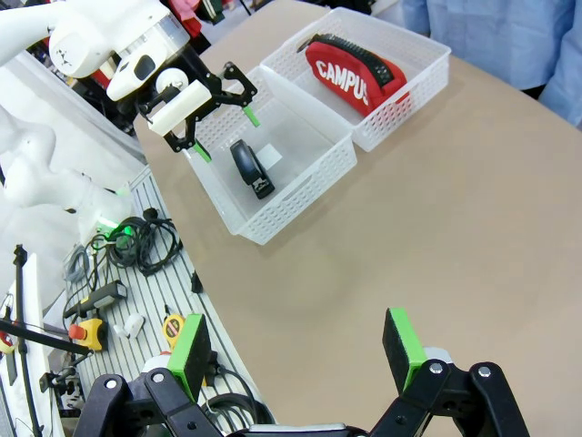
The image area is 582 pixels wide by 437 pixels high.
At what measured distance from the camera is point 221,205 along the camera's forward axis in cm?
48.7

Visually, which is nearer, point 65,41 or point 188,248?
point 65,41

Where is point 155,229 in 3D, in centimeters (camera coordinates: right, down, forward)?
(-36.1, 1.3, 83.2)

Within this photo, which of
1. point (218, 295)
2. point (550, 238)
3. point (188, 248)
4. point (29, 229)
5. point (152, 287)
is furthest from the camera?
point (29, 229)

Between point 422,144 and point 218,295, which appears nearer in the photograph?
point 422,144

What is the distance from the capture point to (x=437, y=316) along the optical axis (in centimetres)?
35.2

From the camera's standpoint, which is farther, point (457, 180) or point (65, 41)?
point (457, 180)

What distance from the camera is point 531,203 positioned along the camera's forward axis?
0.35 meters

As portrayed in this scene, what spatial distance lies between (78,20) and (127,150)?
1.97 meters

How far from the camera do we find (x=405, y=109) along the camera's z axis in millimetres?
459

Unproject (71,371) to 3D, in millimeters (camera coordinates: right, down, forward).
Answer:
(-576, 385, 672)

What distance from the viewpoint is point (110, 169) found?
6.216 feet

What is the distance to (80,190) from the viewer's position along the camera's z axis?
77.2cm

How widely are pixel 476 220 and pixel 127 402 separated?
1.355ft

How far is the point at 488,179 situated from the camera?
0.39 metres

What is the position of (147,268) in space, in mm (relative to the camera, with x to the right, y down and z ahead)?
(-361, 109, 779)

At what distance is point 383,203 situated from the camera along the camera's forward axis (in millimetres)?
443

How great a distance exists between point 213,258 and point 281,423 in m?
0.28

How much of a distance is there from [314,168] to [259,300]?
0.20m

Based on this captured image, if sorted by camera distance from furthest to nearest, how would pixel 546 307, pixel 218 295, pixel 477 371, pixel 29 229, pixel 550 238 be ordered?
pixel 29 229 > pixel 218 295 > pixel 550 238 > pixel 546 307 > pixel 477 371

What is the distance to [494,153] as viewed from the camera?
397 mm

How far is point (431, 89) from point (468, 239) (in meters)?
0.25

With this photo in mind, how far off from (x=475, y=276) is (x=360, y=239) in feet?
0.52
